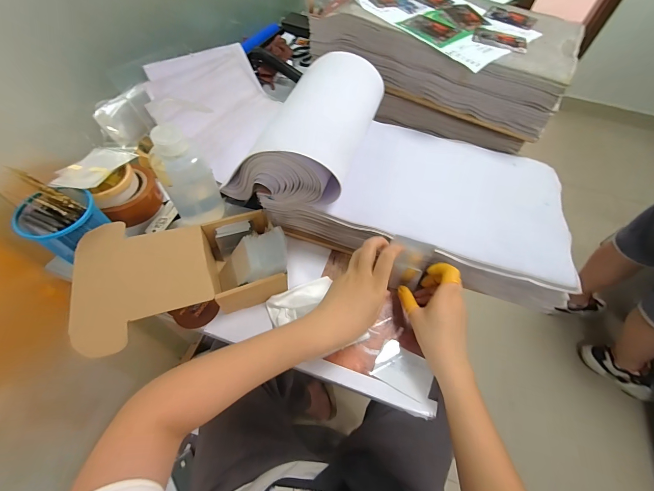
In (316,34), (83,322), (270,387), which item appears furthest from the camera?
(270,387)

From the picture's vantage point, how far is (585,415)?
1104 mm

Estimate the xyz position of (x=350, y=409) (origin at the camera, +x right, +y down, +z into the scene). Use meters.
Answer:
(0.081, 0.565, 1.022)

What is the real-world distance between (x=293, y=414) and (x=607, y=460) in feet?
3.606

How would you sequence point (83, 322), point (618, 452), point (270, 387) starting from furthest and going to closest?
point (618, 452) > point (270, 387) > point (83, 322)

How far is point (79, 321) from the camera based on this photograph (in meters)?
0.342

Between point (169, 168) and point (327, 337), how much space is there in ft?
0.999

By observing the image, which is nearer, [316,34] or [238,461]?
[238,461]

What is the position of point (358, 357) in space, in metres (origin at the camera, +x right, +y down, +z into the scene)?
(0.043, 0.153, 0.404)

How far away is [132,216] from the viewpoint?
50.3 centimetres

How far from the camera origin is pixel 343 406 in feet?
3.426

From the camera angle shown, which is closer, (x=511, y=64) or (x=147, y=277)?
(x=147, y=277)

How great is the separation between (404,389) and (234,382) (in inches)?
8.43

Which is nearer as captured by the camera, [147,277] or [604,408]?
[147,277]

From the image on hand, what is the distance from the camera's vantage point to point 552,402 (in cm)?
118.9

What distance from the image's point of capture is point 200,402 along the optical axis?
12.27 inches

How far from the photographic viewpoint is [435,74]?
20.40 inches

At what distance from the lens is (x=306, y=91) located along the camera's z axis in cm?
51.4

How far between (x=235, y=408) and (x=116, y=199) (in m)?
0.425

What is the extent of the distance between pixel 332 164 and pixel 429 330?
13.45 inches

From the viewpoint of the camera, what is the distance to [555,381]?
3.939ft

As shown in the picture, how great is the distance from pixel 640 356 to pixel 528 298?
2.965ft

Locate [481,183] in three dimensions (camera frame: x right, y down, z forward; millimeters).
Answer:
(282, -113, 542)
